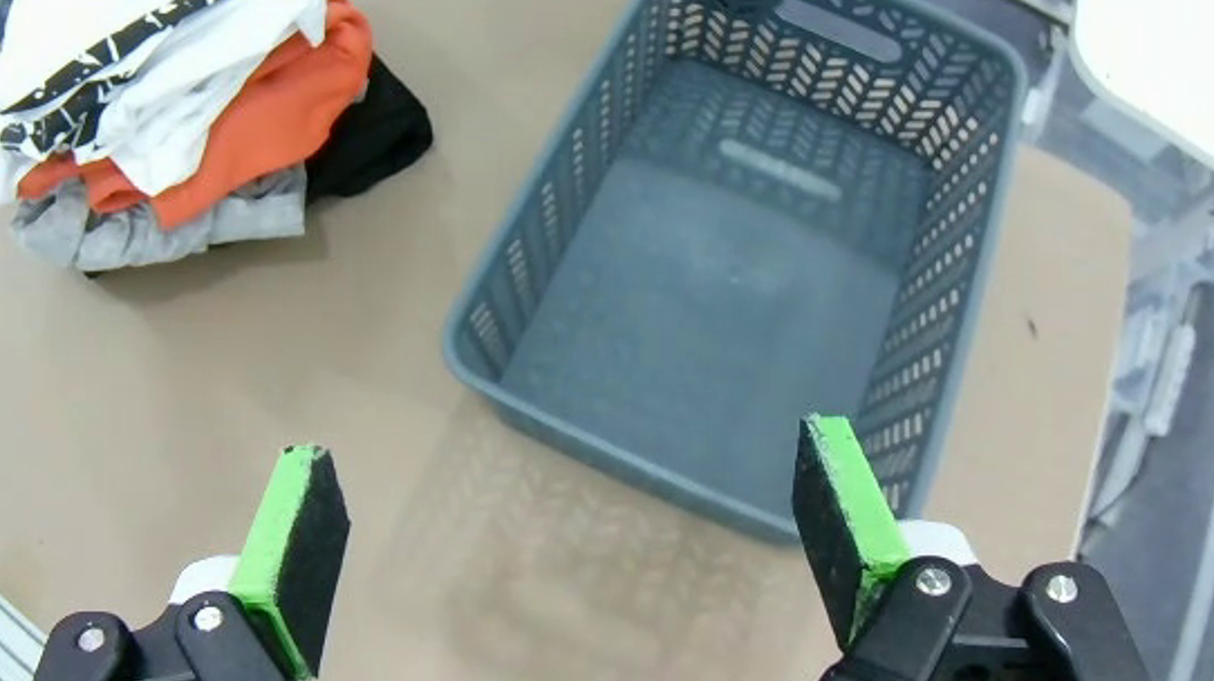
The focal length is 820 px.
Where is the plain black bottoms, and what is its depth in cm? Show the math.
Position in the image: (370, 122)
Endpoints: (342, 199), (409, 87)
Apparent size = √((409 − 342)² + (199 − 87)²) = 131 px
Actual size ≈ 8.2 cm
Distance = focal length × actual size ÷ apparent size = 820 × 8.2 ÷ 131 = 51.3 cm
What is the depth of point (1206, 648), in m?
1.155
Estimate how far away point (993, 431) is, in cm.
46.2
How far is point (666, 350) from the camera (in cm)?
47.2
